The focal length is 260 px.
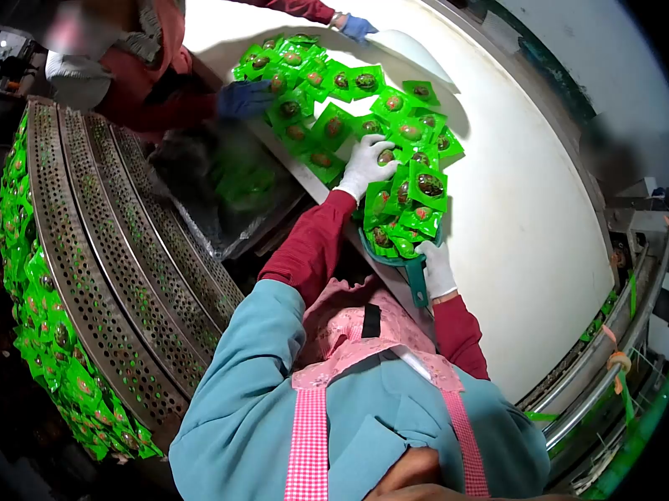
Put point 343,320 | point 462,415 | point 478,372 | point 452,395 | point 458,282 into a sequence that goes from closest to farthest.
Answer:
point 462,415 < point 452,395 < point 478,372 < point 343,320 < point 458,282

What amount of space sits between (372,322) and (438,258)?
0.16 m

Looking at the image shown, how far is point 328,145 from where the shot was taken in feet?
1.81

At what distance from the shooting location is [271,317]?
0.29 metres

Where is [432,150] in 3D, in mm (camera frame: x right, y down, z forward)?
(210, -207, 482)

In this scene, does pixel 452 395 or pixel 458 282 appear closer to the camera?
pixel 452 395

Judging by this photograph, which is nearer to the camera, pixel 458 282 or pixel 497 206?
pixel 497 206

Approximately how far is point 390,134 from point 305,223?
0.895ft

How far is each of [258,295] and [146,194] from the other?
0.69 m

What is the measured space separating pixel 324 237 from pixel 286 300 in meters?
0.12

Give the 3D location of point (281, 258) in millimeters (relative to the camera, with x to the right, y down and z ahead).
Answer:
(-79, 12, 379)

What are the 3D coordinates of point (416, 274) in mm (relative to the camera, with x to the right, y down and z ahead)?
(151, 44, 451)

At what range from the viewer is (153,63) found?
1.121 ft

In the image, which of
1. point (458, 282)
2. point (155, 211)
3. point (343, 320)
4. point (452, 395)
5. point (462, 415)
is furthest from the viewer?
point (155, 211)

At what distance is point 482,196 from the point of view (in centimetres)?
51.5

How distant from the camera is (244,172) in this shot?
0.76 m

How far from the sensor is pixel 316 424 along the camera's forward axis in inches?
7.31

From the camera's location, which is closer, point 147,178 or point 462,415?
point 462,415

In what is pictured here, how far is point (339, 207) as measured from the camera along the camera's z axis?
433 millimetres

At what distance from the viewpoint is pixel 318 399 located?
0.717 feet

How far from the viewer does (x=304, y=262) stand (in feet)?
1.23

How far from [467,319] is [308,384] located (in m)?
0.30

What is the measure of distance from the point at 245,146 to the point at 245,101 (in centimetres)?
24.5
